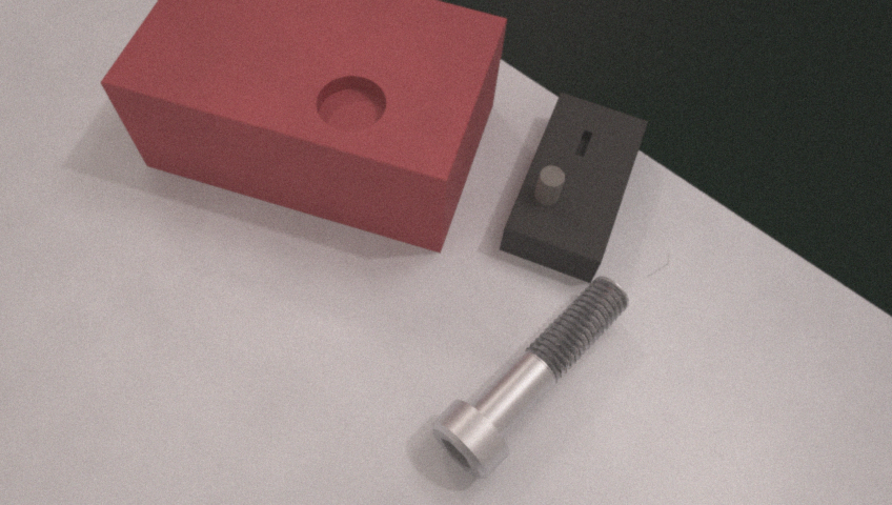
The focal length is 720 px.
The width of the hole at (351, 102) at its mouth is 3 centimetres.
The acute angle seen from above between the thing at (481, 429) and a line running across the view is 46 deg.
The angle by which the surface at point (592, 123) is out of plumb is 90 deg.
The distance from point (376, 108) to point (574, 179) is 10 centimetres.
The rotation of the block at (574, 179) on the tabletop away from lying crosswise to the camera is 68 deg.
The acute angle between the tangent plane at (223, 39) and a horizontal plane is 0 deg.
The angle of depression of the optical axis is 62 deg.
